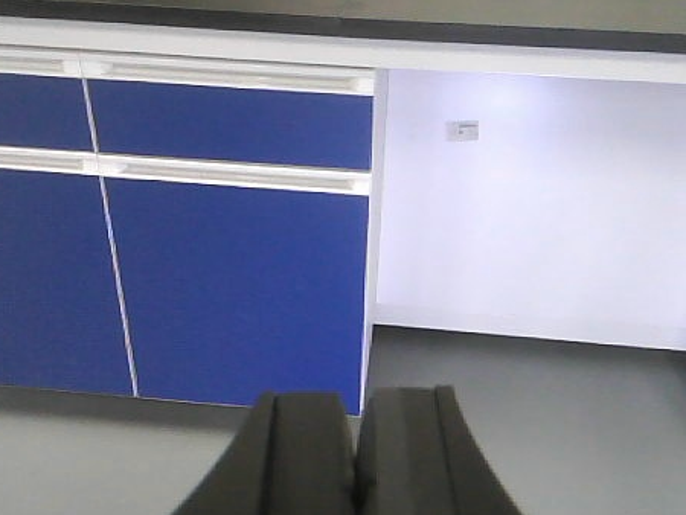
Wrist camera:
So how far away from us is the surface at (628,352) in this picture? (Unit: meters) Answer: Its depth is about 1.488 m.
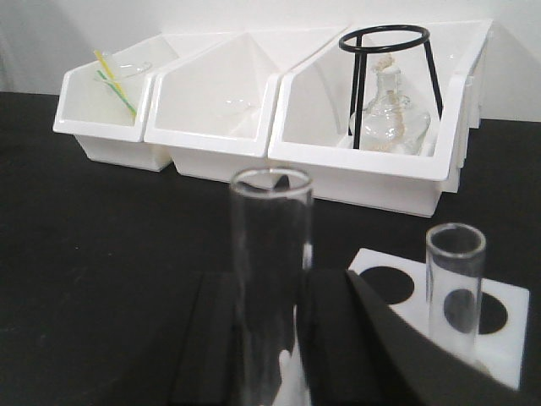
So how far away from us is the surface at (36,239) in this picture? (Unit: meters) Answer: Its depth is about 0.426 m.
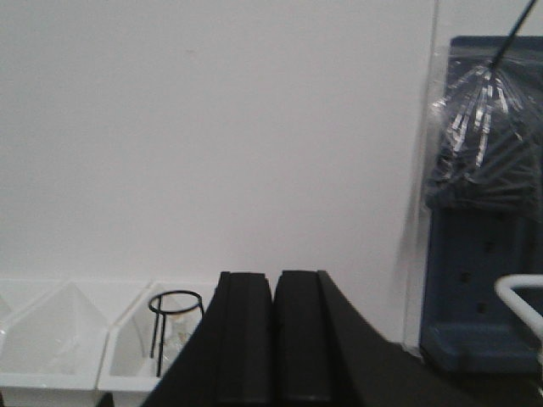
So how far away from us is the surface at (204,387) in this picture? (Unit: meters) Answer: Its depth is about 0.071 m.
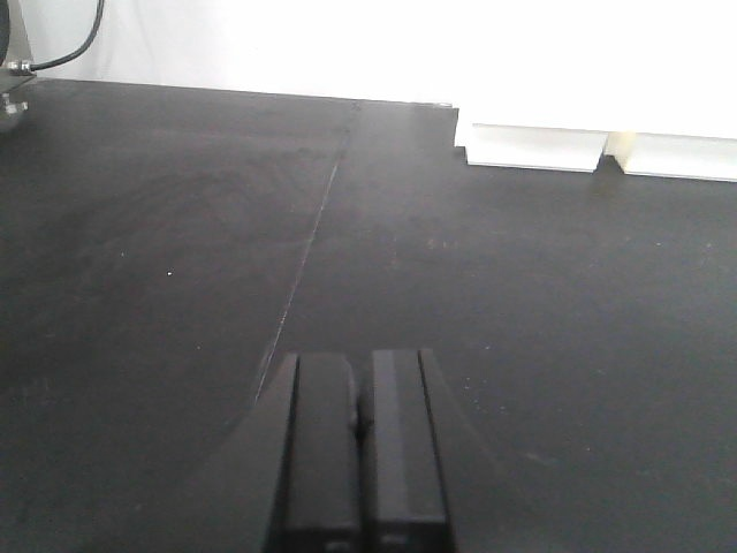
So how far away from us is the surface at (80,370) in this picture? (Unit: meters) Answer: Its depth is about 0.324 m.
